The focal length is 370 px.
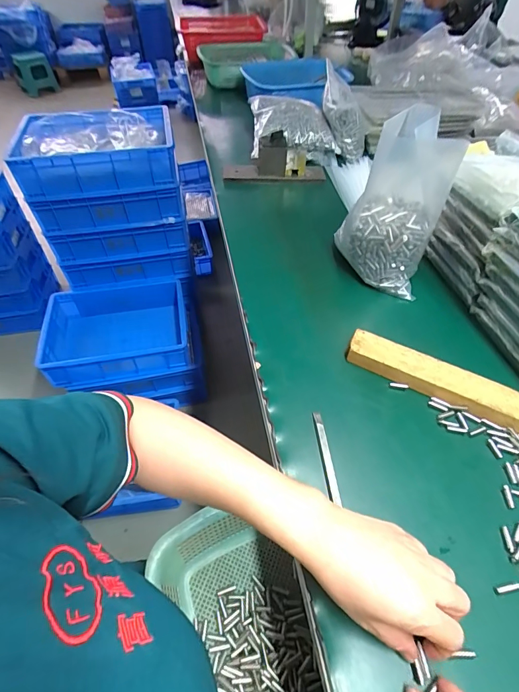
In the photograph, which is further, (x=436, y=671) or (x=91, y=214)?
(x=91, y=214)

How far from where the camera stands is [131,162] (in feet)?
3.118

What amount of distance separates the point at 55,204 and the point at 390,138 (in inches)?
35.10

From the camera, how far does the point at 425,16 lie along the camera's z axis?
136.2cm

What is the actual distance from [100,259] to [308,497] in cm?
106.3

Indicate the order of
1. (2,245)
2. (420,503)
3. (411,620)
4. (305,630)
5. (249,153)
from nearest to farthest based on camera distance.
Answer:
(411,620) < (420,503) < (305,630) < (249,153) < (2,245)

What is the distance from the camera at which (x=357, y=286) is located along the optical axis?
0.584m

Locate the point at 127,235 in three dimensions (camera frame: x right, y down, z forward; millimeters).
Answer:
(-389, -327, 1101)

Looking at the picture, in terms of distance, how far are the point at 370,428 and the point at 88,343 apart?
3.646 ft

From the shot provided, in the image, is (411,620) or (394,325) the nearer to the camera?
(411,620)

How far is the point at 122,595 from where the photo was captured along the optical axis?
206mm

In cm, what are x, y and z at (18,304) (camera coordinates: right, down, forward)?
(-89.8, -15.4, 138.9)

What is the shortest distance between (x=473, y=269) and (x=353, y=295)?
16.3 centimetres

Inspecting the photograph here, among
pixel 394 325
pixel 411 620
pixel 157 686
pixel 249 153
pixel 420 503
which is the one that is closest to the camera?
pixel 157 686

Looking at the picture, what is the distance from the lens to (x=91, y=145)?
1036mm

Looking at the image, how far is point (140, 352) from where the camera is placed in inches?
41.54

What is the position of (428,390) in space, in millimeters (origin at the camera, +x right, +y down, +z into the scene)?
(198, 52, 436)

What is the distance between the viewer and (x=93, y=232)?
3.513 ft

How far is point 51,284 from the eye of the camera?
1.578 m

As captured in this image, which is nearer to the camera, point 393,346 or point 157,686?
point 157,686

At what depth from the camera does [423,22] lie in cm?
135.7

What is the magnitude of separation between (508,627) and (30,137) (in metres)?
1.345

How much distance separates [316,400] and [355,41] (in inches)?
56.84
